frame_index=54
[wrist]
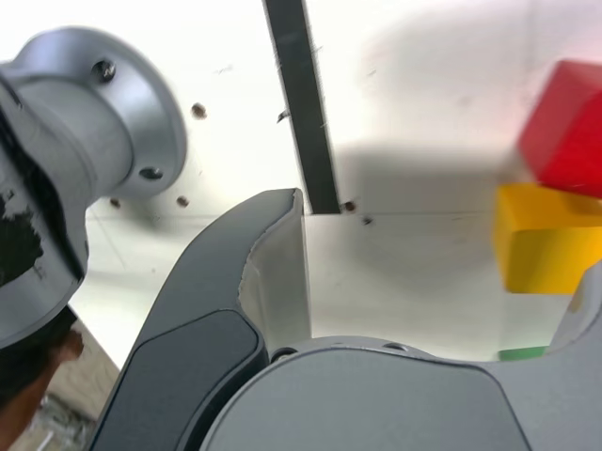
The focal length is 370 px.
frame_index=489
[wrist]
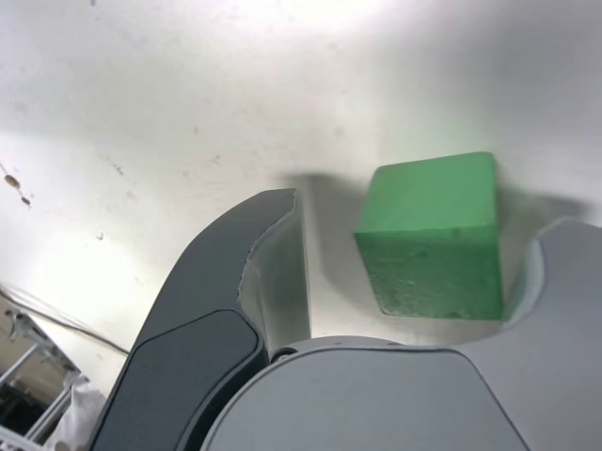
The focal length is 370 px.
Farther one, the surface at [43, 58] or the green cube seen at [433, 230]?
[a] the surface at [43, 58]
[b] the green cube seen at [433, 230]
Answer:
a
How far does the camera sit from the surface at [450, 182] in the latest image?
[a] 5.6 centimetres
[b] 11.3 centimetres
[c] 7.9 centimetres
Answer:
b
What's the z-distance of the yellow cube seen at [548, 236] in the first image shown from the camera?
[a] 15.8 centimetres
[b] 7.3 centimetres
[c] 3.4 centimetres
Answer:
a
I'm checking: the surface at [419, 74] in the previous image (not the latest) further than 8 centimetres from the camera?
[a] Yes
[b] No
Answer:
a
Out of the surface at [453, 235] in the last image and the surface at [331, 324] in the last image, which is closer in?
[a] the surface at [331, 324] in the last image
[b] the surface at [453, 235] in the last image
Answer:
b
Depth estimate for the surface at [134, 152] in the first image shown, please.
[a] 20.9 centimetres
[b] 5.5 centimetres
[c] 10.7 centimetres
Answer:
a
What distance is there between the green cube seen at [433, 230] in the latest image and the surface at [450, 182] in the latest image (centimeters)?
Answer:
2.3 centimetres
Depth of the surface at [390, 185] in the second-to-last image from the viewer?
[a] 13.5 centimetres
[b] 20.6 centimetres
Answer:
b
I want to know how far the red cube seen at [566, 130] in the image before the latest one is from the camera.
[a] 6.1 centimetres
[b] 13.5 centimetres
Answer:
b
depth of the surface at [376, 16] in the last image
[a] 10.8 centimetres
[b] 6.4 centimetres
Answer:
a
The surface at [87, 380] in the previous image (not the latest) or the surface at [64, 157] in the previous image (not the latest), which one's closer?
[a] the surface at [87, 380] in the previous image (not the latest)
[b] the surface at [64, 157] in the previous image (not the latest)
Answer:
b
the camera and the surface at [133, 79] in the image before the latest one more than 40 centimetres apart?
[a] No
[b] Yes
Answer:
a
